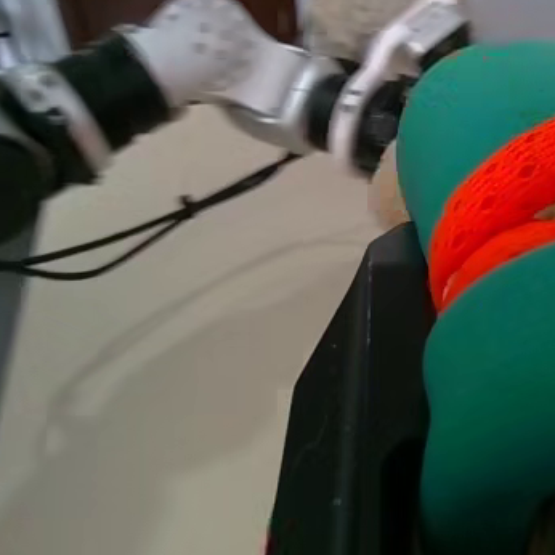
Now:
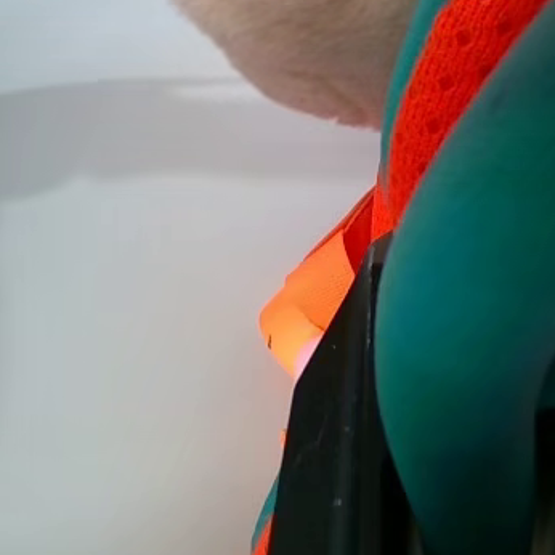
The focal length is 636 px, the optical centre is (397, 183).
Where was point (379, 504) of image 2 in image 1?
on the gripper
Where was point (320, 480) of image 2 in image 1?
on the gripper
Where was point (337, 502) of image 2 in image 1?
on the gripper
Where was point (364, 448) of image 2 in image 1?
on the gripper
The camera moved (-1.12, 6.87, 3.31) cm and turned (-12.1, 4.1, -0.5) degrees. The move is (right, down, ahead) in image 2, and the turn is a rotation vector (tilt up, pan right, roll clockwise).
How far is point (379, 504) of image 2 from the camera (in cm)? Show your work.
In image 1: it moves with the camera, so can't triangulate
Depth by eye ≈ 5.5 cm
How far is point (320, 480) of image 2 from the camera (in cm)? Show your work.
In image 1: it moves with the camera, so can't triangulate
Depth by eye ≈ 5.8 cm
